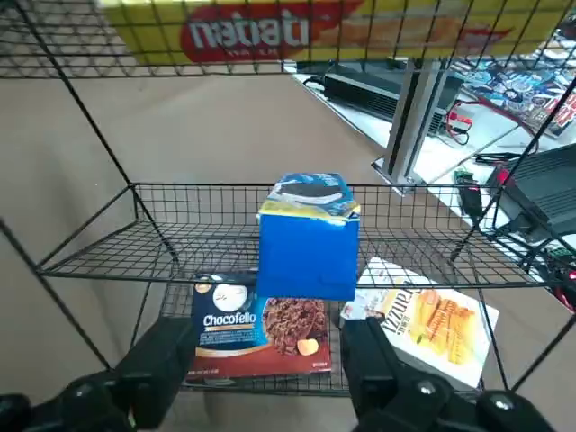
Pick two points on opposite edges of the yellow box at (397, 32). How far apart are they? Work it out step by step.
Actual span ≈ 18.7 cm
Endpoints: (118, 32), (551, 32)
Span in pixels = 551 − 118 = 433 px
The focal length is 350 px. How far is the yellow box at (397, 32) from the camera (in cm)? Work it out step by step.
Distance = focal length × actual span / span in pixels = 350 × 18.7 / 433 = 15.1 cm
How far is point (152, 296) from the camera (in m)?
0.477
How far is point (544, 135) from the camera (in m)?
0.635
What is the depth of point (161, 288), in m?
0.484
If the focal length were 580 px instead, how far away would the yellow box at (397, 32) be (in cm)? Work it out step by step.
Distance = focal length × actual span / span in pixels = 580 × 18.7 / 433 = 25.0 cm
